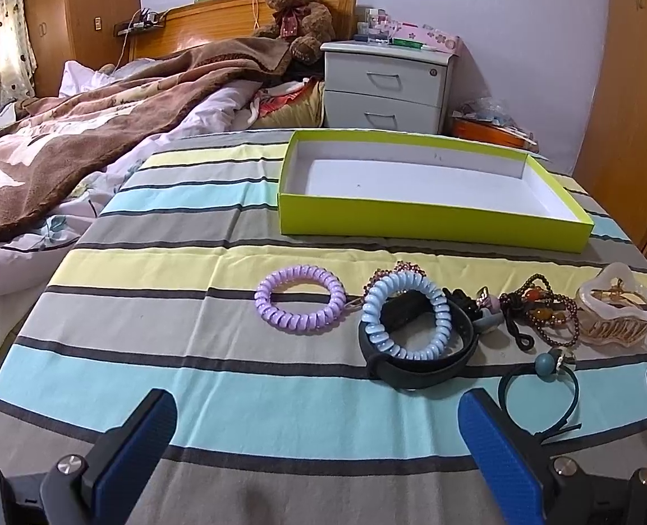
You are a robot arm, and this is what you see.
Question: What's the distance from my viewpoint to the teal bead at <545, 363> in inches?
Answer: about 6.4in

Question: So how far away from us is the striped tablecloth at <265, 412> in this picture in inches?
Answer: about 6.0in

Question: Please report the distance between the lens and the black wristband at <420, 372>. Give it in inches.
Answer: about 6.2in

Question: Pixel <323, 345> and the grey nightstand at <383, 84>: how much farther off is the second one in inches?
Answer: about 31.4in

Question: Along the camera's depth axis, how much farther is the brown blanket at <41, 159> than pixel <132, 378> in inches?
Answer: about 15.1in

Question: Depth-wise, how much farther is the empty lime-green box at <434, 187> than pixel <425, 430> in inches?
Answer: about 7.1in

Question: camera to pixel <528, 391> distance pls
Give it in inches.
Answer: about 6.2in

